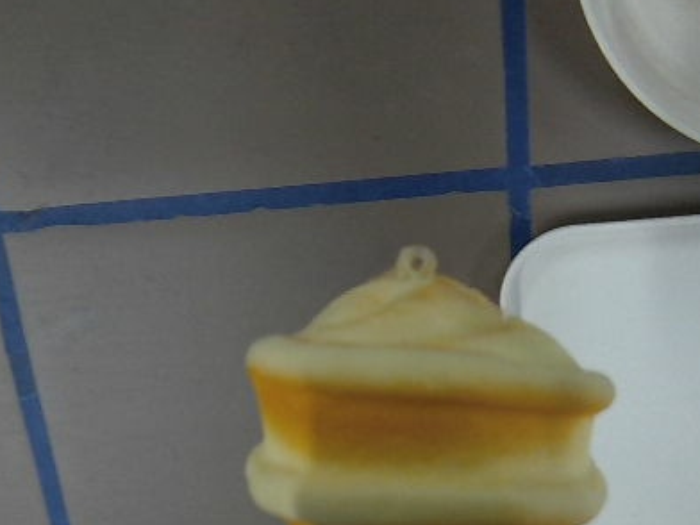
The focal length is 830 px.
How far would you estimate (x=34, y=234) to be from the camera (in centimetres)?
37.9

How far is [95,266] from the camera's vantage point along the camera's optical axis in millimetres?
382

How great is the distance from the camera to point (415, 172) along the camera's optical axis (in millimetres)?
370

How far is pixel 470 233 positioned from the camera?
1.233ft

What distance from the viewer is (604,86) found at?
36.0 centimetres

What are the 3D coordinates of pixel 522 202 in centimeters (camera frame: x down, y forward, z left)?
(-2.6, 37.2, -7.7)

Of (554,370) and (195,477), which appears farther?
(195,477)

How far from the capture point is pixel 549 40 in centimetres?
35.5

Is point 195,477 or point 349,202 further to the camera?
point 195,477

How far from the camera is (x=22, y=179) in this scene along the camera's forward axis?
1.221 feet

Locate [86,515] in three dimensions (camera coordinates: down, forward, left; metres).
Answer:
(0.128, 0.415, 0.134)

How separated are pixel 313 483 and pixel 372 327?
0.027 meters

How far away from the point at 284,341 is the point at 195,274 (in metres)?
0.256

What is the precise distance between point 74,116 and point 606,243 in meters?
0.240

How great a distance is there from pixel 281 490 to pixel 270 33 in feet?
0.872

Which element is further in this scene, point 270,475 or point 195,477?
point 195,477

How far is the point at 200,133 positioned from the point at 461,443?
0.879ft

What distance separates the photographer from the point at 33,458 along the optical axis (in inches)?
16.01

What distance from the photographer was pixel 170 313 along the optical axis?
1.270ft

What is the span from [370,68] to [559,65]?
8.0 cm

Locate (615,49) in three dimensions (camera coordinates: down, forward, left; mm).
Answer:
(-84, 333, -104)

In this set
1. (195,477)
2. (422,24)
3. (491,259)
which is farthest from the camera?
(195,477)

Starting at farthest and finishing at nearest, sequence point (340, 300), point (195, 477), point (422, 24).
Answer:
point (195, 477), point (422, 24), point (340, 300)
